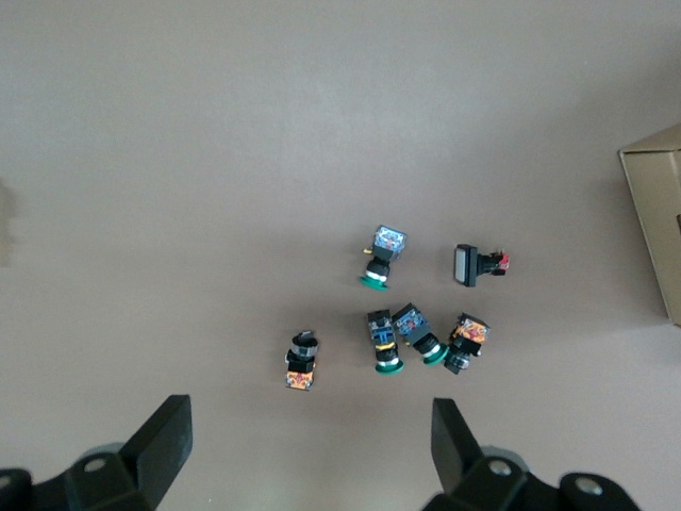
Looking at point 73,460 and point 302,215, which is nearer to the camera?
point 302,215

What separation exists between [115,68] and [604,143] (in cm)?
61.2

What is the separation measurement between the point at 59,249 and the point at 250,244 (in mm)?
262

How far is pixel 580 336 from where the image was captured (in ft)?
1.81

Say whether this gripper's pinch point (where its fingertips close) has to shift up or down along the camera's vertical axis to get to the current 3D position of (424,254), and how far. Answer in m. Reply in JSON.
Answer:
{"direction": "up", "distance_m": 0.063}

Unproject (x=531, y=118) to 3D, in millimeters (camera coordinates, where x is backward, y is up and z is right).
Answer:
(-502, 170, 231)

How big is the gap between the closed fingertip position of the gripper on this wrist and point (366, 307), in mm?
392

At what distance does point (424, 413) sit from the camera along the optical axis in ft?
1.91

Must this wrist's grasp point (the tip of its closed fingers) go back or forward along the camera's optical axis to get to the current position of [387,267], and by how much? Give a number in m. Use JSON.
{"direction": "forward", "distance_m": 0.357}

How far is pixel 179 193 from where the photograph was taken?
531mm

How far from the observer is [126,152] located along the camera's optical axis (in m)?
0.52

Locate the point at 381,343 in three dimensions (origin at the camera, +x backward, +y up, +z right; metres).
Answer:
(-0.526, -0.110, 0.049)

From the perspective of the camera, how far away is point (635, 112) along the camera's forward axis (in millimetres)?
496

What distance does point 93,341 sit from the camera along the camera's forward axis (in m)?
0.57

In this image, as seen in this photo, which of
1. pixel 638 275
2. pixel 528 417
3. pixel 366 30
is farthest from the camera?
pixel 528 417

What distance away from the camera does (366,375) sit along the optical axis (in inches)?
22.54

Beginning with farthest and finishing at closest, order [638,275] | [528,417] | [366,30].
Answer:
[528,417] → [638,275] → [366,30]

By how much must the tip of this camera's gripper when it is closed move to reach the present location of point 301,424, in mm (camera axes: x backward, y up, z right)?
(-426, -180, -49)

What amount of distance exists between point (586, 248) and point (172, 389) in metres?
0.60

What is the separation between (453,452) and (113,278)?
0.56 meters

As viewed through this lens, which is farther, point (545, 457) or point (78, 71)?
point (545, 457)

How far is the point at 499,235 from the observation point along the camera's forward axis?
20.87 inches

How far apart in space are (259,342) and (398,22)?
1.451 feet

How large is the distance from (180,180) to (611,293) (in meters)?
0.58

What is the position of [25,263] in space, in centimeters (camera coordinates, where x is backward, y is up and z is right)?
(-55.6, -0.9, -43.4)

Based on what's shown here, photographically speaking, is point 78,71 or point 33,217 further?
point 33,217

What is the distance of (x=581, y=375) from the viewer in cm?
56.4
